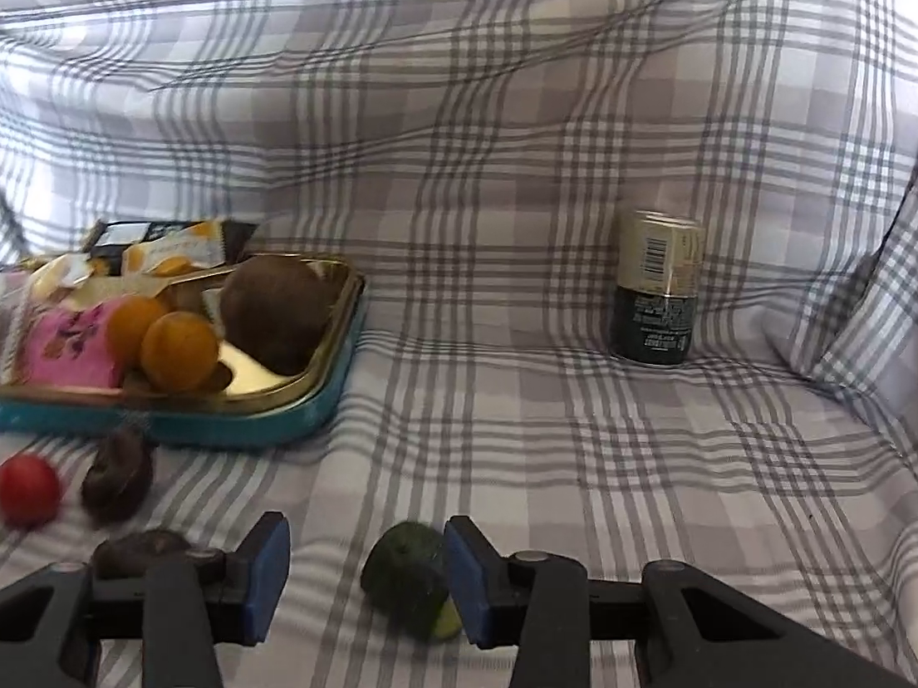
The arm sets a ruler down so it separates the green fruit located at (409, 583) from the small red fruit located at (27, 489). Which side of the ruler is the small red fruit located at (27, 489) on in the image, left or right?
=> Left
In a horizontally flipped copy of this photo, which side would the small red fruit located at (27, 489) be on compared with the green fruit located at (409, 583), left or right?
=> Right
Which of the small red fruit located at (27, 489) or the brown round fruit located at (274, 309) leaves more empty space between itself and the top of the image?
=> The small red fruit
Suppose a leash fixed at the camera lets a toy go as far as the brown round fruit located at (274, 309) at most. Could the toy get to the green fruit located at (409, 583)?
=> Yes
